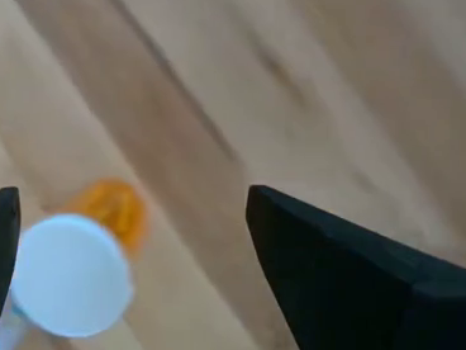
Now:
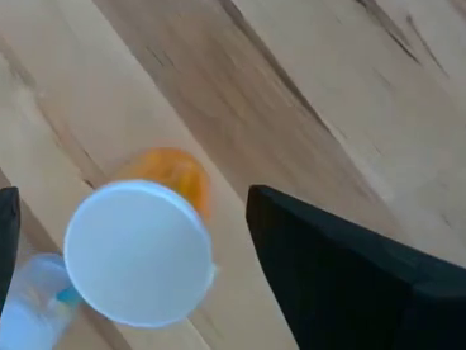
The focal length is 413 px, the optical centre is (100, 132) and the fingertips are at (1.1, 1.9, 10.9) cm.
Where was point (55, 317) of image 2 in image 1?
[12, 327]
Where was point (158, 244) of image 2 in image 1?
[86, 268]
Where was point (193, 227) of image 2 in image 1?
[113, 257]
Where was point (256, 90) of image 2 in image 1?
[184, 131]
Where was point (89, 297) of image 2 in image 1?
[32, 313]
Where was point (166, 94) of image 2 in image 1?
[109, 132]
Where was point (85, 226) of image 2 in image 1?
[33, 251]
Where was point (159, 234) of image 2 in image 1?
[87, 261]
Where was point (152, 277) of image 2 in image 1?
[81, 295]
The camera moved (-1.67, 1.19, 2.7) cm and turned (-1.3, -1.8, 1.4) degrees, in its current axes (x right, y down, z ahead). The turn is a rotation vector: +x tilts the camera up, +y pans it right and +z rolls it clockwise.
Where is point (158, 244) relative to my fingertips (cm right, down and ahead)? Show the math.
In image 1: (86, 268)
Lens distortion: small
Without the rotation = (86, 268) rotated by (1.3, 1.8, -1.4) degrees = (102, 258)
Disparity in x = 102 − 158 = -56 px
Pixels from centre = 102 − 100 = 2 px
Depth = (focal length × move right − pixels from centre × move ahead) / disparity = (413 × (-1.67) − 2 × 2.7) / (-56) = (-689.71 − 5.4) / (-56) = -695.11 / (-56) = 12.4 cm
Right of the camera = (x − centre x) × depth / focal length = (158 − 100) × 12.4 / 413 = 1.7 cm
Down from the camera = (y − centre y) × depth / focal length = (244 − 132) × 12.4 / 413 = 3.4 cm
Offset = (right, down, depth) − fingertips = (1.7, 3.4, 12.4) − (1.1, 1.9, 10.9) = (0.6, 1.5, 1.5) cm
Between the fingers? no
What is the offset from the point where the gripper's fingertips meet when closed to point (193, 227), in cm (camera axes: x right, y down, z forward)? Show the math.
In image 1: (113, 257)
Lens distortion: small
Without the rotation = (113, 257) rotated by (1.3, 1.8, -1.4) degrees = (129, 247)
Disparity in x = 129 − 193 = -64 px
Pixels from centre = 129 − 100 = 29 px
Depth = (focal length × move right − pixels from centre × move ahead) / disparity = (413 × (-1.67) − 29 × 2.7) / (-64) = (-689.71 − 78.3) / (-64) = -768.01 / (-64) = 12.0 cm
Right of the camera = (x − centre x) × depth / focal length = (193 − 100) × 12.0 / 413 = 2.7 cm
Down from the camera = (y − centre y) × depth / focal length = (227 − 132) × 12.0 / 413 = 2.8 cm
Offset = (right, down, depth) − fingertips = (2.7, 2.8, 12.0) − (1.1, 1.9, 10.9) = (1.6, 0.9, 1.1) cm
Between the fingers? maybe
